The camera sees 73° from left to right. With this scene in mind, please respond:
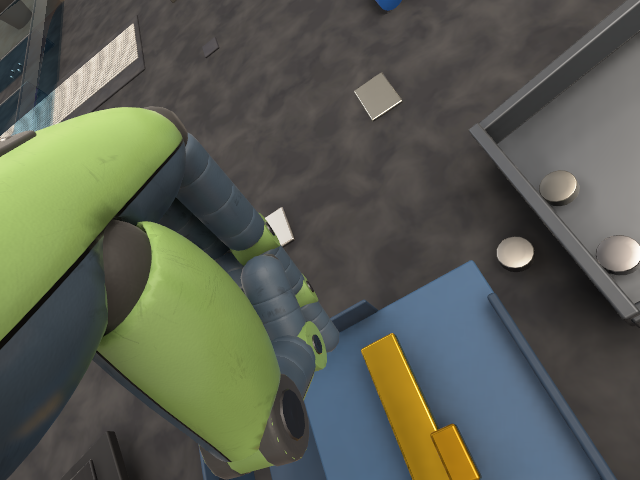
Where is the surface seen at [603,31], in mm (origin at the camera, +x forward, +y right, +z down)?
(309, 202, -149)

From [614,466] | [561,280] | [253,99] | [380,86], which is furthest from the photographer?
[253,99]

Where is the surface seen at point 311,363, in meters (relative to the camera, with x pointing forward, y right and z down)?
(0.137, -0.003, 0.039)

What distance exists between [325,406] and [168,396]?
24.5 centimetres

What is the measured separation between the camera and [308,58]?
596mm

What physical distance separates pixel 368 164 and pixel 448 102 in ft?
0.34

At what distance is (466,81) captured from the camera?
45.3cm

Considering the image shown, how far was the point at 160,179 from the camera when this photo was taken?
3.82 inches

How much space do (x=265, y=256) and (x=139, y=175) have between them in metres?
0.06

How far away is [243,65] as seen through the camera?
665 mm

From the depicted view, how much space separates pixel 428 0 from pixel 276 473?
54.7cm

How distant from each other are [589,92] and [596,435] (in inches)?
9.89

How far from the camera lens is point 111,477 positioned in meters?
0.41

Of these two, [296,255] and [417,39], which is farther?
[417,39]

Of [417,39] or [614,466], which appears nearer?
[614,466]

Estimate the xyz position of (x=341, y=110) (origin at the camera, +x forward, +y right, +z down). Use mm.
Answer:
(523, 26, -156)

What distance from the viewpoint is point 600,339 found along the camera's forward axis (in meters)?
0.30

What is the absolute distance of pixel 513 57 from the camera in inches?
17.23

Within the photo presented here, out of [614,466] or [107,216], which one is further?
[614,466]

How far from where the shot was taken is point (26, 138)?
0.270 feet

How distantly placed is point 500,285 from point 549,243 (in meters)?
0.05

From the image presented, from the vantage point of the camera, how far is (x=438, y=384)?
0.920 feet

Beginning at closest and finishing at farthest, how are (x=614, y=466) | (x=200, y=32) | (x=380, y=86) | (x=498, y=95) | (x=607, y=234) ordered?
1. (x=614, y=466)
2. (x=607, y=234)
3. (x=498, y=95)
4. (x=380, y=86)
5. (x=200, y=32)
